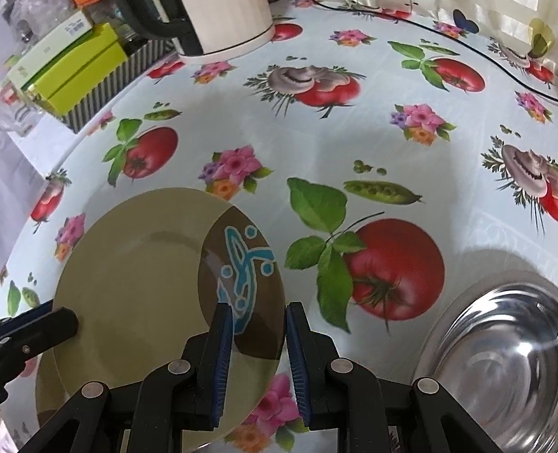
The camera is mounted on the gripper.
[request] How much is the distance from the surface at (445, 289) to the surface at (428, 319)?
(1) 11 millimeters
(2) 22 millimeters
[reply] 2
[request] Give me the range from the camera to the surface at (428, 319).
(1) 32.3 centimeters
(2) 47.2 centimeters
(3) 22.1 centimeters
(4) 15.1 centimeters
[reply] 4
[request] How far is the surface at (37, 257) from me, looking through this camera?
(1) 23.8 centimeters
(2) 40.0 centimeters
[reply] 1
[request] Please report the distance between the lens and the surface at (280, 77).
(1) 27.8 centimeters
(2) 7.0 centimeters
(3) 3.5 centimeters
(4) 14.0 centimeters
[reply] 1
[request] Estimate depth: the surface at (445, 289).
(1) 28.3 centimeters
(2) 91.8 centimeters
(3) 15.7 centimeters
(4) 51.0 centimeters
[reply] 3
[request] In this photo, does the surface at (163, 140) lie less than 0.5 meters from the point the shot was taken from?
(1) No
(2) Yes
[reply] 2
